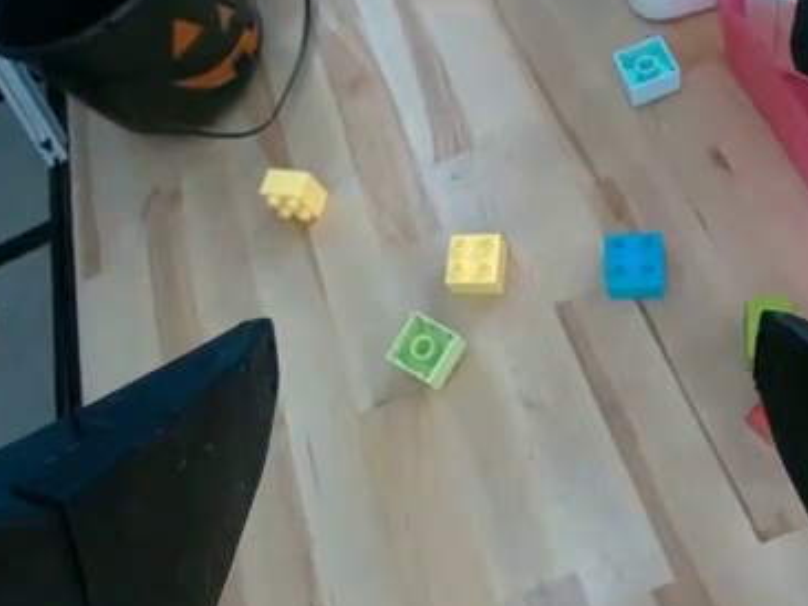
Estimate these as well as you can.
How far ahead of the fingertips is the blue block near (634, 251), measured along the gripper's pointing direction? [millimetres] Leave out the unit.
Answer: 277
How far ahead of the fingertips is the yellow block near (477, 264), measured along the gripper's pointing direction? [millimetres] Leave out the unit.
Answer: 298
How far across, left or right, is the yellow block near (477, 264) from the jaws? [millimetres]
Answer: left by 5
